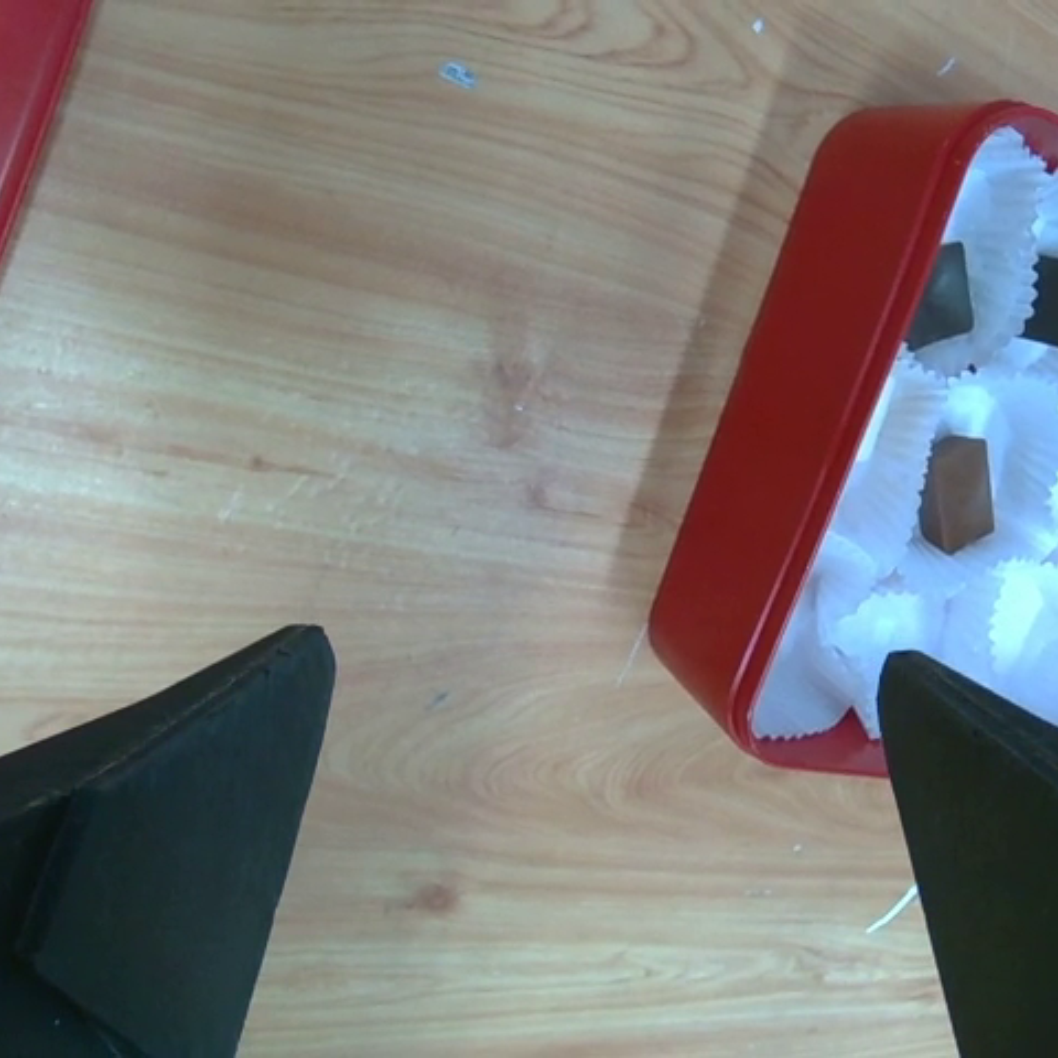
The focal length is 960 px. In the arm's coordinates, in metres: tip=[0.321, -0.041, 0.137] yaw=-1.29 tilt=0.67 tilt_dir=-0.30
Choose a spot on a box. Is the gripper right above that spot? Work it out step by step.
Box: pixel (757, 508)
Where the gripper would land: (427, 466)
Error right in the picture ≈ 0.083 m
Error up in the picture ≈ -0.011 m
Picture right, in the arm's axes = (cos(yaw), sin(yaw)) = (cos(-1.29), sin(-1.29)) = (0.277, -0.961)
Picture up, in the arm's axes = (-sin(yaw), cos(yaw)) = (0.961, 0.277)
Move = error right × picture right + error up × picture up = 0.083 × (0.277, -0.961) + (-0.011) × (0.961, 0.277) = (0.012, -0.083) m
Goal = tip + move = (0.321, -0.041) + (0.012, -0.083) = (0.333, -0.124) m
Length of the move = √(0.012² + (-0.083)²) = 0.084 m
Lined up (within 0.02 m)? 0.084 ≥ 0.02, so no
